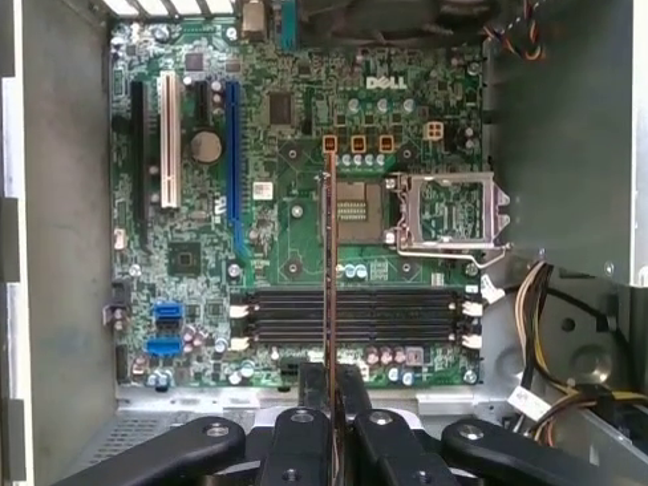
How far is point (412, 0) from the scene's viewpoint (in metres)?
0.225

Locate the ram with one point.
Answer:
[331,252]

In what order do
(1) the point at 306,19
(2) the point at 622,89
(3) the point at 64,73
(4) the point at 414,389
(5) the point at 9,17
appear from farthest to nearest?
1. (4) the point at 414,389
2. (3) the point at 64,73
3. (1) the point at 306,19
4. (2) the point at 622,89
5. (5) the point at 9,17

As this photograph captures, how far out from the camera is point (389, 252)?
1.156ft

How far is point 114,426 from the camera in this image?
340mm

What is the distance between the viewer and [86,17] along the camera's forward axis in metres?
0.304

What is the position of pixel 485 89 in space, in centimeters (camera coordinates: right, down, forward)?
(10.8, -10.3, 35.4)

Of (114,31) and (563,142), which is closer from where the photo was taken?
(563,142)

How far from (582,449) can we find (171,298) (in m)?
0.269

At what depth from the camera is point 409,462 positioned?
0.321ft

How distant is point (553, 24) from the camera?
26.5cm

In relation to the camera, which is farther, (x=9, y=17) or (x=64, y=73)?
(x=64, y=73)

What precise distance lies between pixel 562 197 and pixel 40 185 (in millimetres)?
261

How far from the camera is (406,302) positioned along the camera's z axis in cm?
35.1

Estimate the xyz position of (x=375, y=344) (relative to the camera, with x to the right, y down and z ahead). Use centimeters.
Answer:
(3.3, 6.7, 35.2)

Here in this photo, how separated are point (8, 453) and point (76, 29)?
22.6 cm

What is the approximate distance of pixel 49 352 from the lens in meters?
0.264

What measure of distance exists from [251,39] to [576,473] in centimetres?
29.9
